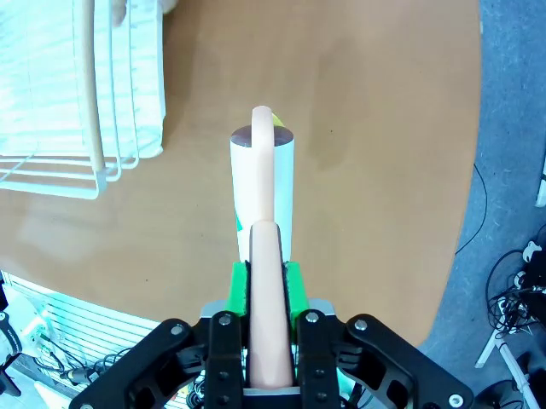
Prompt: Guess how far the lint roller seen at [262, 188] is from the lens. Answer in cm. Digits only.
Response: 16.2

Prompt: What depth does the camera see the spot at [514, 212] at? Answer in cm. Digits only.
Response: 119.4

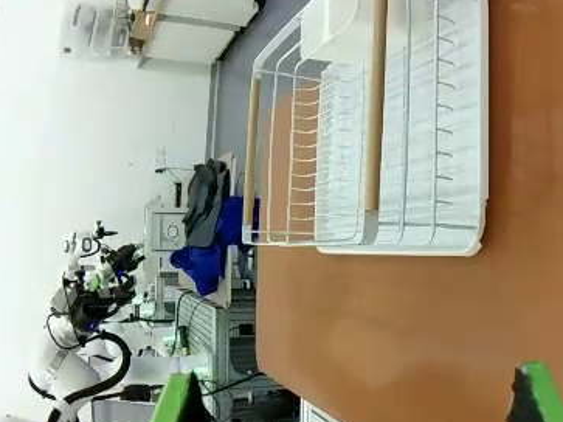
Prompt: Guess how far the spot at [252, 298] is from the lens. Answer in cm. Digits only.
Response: 216.0

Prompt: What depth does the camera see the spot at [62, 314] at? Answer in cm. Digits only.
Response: 113.4

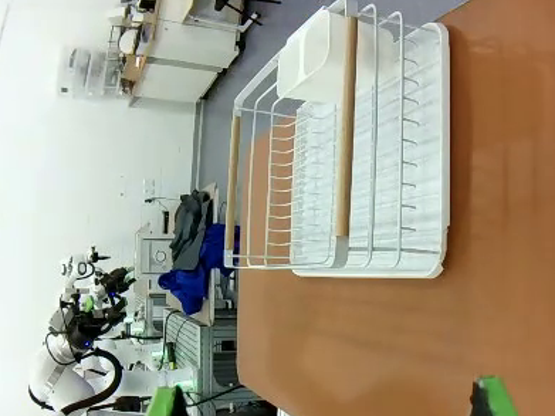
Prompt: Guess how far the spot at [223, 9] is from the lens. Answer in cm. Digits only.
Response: 430.0

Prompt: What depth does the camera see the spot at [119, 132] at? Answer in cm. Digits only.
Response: 543.8

